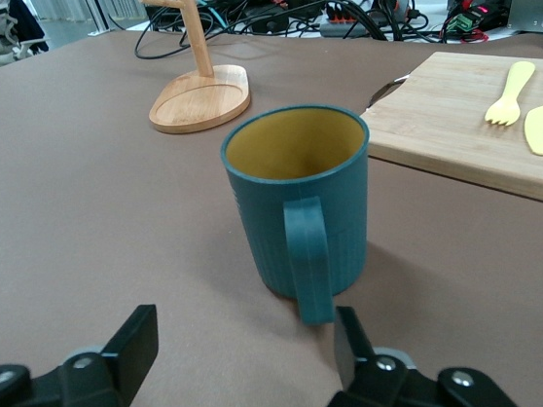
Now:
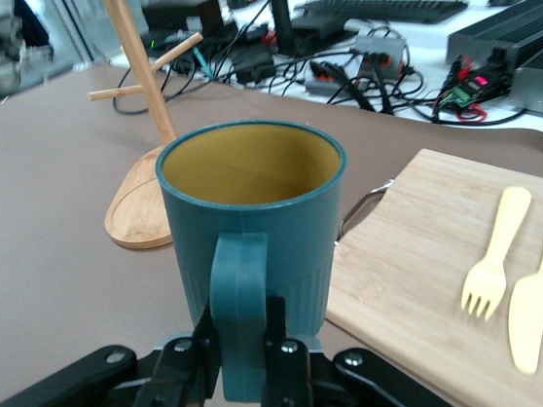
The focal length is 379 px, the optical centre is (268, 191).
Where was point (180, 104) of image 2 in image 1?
hidden
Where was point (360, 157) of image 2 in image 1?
[379, 66]
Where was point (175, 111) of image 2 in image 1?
hidden
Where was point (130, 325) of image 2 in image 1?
[188, 175]
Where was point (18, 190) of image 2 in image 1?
[55, 111]
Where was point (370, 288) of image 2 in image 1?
[404, 127]
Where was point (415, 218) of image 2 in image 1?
[435, 88]
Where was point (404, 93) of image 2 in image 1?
[413, 29]
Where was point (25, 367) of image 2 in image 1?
[95, 207]
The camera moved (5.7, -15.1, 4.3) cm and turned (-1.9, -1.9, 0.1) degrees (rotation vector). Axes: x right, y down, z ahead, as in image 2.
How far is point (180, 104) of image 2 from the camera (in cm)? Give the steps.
In image 1: hidden, so can't triangulate
Depth by eye: about 72.5 cm
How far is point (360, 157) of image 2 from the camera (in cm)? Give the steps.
In image 1: (379, 66)
Lens distortion: small
Corrected for the turn = (379, 66) rotated by (1.9, 1.9, -0.1) degrees = (394, 50)
Shift in y = 50 - 157 = -107 px
Pixels from centre = 50 - 191 = -141 px
Depth = (focal length * move down - pixels from centre * move ahead) / shift = (379 * (-15.1) - (-141) * 4.3) / (-107) = (-5722.9 - (-606.3)) / (-107) = -5116.6 / (-107) = 47.8 cm
